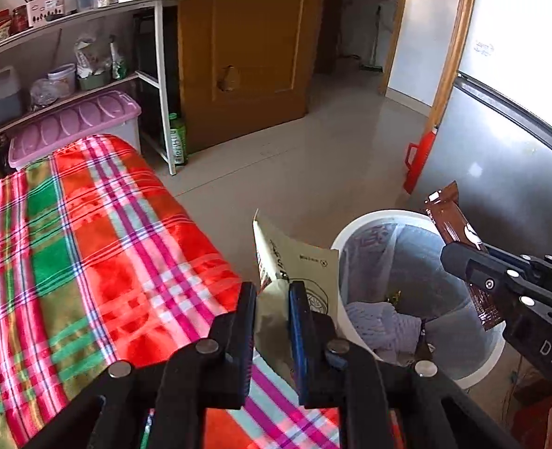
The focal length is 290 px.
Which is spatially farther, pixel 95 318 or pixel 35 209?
pixel 35 209

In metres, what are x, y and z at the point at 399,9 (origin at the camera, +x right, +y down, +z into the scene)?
(1.020, -1.735, 1.688)

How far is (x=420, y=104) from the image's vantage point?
2.040m

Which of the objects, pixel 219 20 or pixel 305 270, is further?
pixel 219 20

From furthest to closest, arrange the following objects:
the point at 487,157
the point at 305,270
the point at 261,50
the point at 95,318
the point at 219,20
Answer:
1. the point at 261,50
2. the point at 219,20
3. the point at 487,157
4. the point at 95,318
5. the point at 305,270

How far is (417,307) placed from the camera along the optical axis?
16.18 inches

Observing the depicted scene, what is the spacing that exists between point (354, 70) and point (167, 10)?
98.60 inches

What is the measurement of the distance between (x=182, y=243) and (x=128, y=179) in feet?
0.396

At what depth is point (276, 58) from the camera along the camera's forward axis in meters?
1.230

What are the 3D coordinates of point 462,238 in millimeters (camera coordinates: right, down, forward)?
(106, 9, 140)

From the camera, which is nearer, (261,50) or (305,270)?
(305,270)

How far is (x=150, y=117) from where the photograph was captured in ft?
3.643

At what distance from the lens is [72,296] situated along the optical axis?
0.598ft

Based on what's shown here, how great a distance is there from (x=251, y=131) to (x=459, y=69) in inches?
42.87

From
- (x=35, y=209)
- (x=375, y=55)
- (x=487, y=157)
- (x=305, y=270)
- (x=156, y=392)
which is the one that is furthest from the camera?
(x=375, y=55)

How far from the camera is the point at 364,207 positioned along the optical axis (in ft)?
3.704

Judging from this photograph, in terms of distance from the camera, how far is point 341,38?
2.542 metres

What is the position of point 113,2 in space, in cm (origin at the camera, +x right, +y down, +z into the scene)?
(-51.3, -69.9, 59.5)

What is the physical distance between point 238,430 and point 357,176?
125.4cm

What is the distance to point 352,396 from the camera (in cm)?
5.6

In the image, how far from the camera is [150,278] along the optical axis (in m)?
0.204

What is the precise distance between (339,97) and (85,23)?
5.940 ft

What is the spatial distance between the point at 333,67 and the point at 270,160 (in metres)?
1.980
